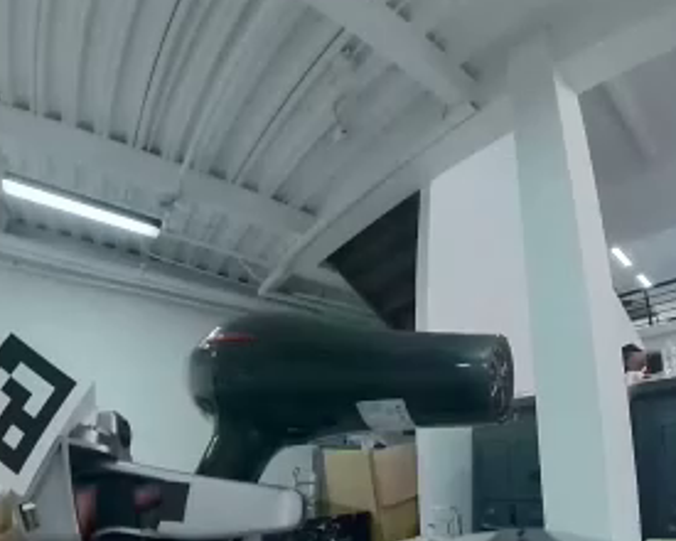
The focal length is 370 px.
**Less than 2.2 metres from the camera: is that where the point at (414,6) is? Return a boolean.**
True

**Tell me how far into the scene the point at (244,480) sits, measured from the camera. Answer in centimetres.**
21.0

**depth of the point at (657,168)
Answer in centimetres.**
447.8

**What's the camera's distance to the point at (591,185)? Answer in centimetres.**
114.5

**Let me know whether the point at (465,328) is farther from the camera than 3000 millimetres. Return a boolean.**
False

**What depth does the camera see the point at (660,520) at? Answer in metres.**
0.701

